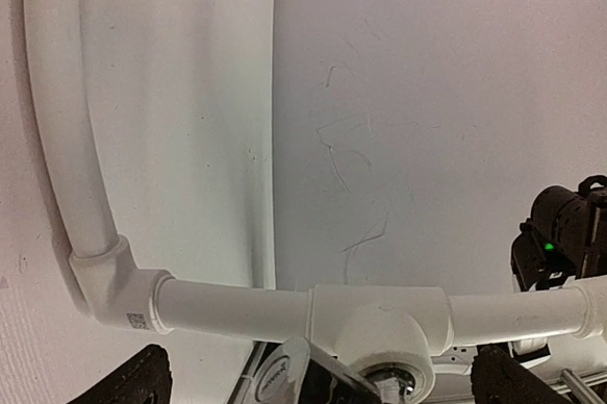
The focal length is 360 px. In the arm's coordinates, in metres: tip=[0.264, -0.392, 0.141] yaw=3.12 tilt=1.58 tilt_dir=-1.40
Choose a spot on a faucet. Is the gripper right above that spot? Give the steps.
Faucet: pixel (325, 403)
Spot straight below the gripper: (2, 324)
Gap right in the image ≈ 0.010 m
Gap up in the image ≈ -0.007 m
Image right, in the arm's axes = (cos(yaw), sin(yaw)) = (cos(3.12), sin(3.12)) = (-1.000, 0.022)
Image up, in the arm's axes = (-sin(yaw), cos(yaw)) = (-0.022, -1.000)
Move = gap right * image right + gap up * image up = 0.010 * (-1.000, 0.022) + (-0.007) * (-0.022, -1.000) = (-0.010, 0.007) m
New position = tip + move = (0.264, -0.392) + (-0.010, 0.007) = (0.254, -0.385) m
Distance to move = sqrt((-0.010)^2 + 0.007^2) = 0.012 m
Lined up (within 0.02 m)? 0.012 < 0.02, so yes
